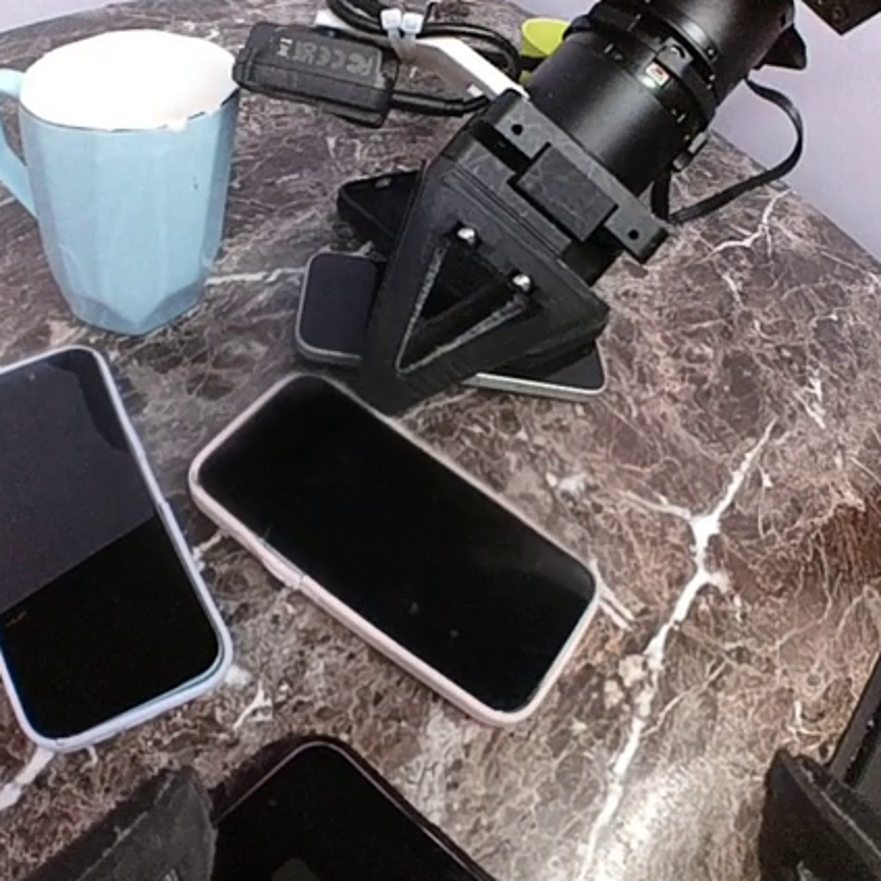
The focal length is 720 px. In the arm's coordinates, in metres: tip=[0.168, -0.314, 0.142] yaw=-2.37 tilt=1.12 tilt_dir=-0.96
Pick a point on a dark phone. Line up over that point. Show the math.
Dark phone: at (318, 850)
Where the gripper would land: (360, 863)
Gap right in the picture: about -0.013 m
Gap up in the picture: about 0.003 m
Picture right, in the arm's axes = (cos(yaw), sin(yaw)) = (cos(-2.37), sin(-2.37)) = (-0.717, -0.697)
Picture up, in the arm's axes = (-sin(yaw), cos(yaw)) = (0.697, -0.717)
Move = gap right * picture right + gap up * picture up = -0.013 * (-0.717, -0.697) + 0.003 * (0.697, -0.717) = (0.011, 0.007) m
Goal = tip + move = (0.168, -0.314) + (0.011, 0.007) = (0.179, -0.307) m
Length of the move = sqrt(0.011^2 + 0.007^2) = 0.013 m
Lined up before the move (within 0.02 m)? 0.013 < 0.02, so yes
